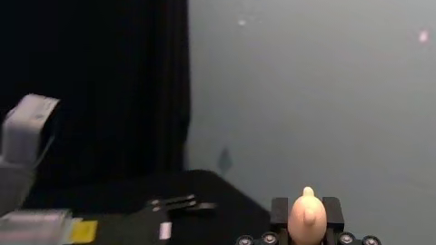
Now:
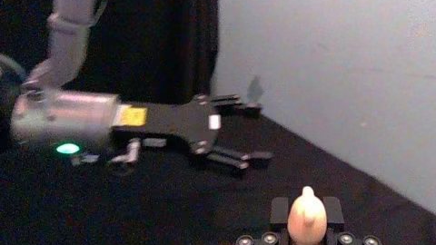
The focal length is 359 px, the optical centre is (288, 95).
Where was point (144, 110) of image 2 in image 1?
[95, 223]
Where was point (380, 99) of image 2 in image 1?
[338, 182]
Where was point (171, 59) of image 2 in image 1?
[143, 127]
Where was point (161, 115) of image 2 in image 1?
[111, 227]
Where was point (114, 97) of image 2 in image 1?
[65, 212]
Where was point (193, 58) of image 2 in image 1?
[166, 126]
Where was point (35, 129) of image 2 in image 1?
out of view
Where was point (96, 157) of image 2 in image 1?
out of view
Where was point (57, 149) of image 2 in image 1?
out of view
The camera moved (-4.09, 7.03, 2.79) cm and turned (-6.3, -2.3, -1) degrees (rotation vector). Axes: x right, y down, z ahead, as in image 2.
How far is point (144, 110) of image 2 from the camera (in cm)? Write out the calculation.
Match in image 1: (95, 223)
Lens distortion: small
Corrected for the turn = (95, 223) rotated by (6.3, 2.3, 1) degrees = (117, 175)
Parallax in y = 175 - 110 = 65 px
Pixels from centre = 175 - 95 = 80 px
Depth = (focal length * move down - pixels from centre * move ahead) / parallax = (359 * 7.03 - 80 * 2.79) / 65 = (2523.77 - 223.2) / 65 = 2300.57 / 65 = 35.4 cm
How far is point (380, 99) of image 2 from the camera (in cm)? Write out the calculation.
Match in image 1: (338, 182)
Lens distortion: small
Corrected for the turn = (338, 182) rotated by (6.3, 2.3, 1) degrees = (350, 143)
Parallax in y = 143 - 99 = 44 px
Pixels from centre = 143 - 95 = 48 px
Depth = (focal length * move down - pixels from centre * move ahead) / parallax = (359 * 7.03 - 48 * 2.79) / 44 = (2523.77 - 133.92) / 44 = 2389.85 / 44 = 54.3 cm
